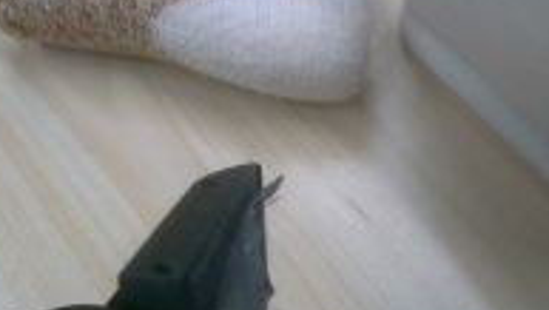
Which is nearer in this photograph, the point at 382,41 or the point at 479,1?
the point at 479,1

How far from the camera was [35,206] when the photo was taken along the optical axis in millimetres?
164

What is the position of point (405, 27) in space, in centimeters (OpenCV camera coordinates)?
(3.7, -3.6, 16.9)

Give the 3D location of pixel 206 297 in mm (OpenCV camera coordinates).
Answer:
(-7, 16, 71)

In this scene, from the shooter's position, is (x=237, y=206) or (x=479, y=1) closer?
(x=237, y=206)

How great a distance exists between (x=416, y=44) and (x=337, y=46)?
0.029 metres

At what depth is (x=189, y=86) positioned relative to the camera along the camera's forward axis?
0.580ft

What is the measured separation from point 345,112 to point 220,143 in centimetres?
3.4

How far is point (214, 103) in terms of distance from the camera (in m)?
0.173

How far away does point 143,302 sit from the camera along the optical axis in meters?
0.069

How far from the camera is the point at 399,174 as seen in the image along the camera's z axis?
153 mm

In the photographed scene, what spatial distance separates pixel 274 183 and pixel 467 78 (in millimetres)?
56

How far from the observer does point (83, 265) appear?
154mm

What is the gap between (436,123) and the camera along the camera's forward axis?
15.9 centimetres

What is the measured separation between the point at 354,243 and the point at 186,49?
0.063 m

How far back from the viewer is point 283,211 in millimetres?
153

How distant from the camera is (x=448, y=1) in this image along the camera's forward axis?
143 mm

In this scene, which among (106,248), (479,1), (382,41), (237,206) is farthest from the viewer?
(382,41)

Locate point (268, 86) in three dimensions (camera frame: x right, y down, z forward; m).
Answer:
(-0.001, -0.017, 0.155)

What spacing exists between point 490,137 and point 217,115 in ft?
0.238

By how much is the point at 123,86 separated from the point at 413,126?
8.1 centimetres

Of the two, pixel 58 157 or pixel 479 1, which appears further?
pixel 58 157

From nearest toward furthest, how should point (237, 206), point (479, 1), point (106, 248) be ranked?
point (237, 206) → point (479, 1) → point (106, 248)
